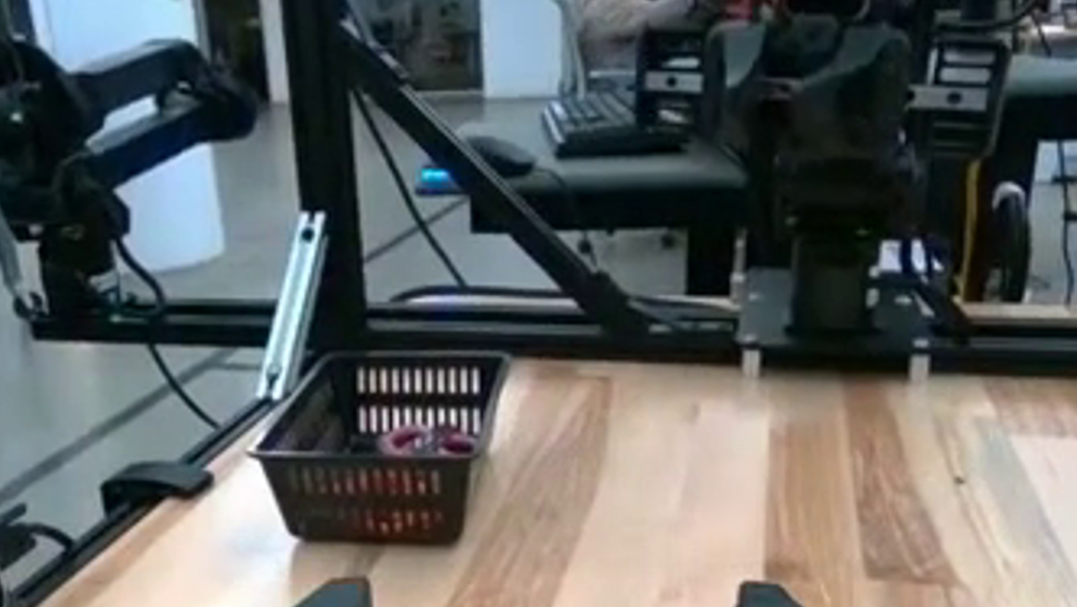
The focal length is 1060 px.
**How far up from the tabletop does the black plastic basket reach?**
4.9 cm

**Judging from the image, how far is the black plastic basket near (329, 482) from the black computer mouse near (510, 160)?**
71.5 cm

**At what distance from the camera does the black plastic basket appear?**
50.7 cm

